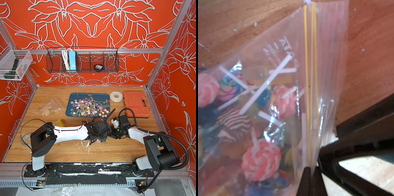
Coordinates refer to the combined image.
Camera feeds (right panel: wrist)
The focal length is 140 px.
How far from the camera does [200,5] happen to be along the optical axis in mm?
118

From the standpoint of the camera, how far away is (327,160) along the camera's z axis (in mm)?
101

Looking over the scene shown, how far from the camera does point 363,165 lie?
126mm

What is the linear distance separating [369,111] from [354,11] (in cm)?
8.9

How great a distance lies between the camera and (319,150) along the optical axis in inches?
4.03

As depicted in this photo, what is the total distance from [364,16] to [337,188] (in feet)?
0.494

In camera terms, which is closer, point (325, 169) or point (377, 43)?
point (325, 169)

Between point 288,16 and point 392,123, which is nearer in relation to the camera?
point 392,123

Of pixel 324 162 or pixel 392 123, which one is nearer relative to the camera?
pixel 392 123

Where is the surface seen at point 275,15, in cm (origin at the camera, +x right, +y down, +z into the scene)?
(-1.7, -6.7, 12.1)

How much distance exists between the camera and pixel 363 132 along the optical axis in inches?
2.94

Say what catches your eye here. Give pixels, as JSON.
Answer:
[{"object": "clear ziploc bag", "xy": [258, 81]}]

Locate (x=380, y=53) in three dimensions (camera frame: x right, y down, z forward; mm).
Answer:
(82, -40, 126)

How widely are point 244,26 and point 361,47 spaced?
104 millimetres

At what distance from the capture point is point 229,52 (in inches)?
4.71

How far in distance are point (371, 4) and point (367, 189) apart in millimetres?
146

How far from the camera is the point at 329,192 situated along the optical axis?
12.4cm

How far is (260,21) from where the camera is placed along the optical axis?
0.121 m
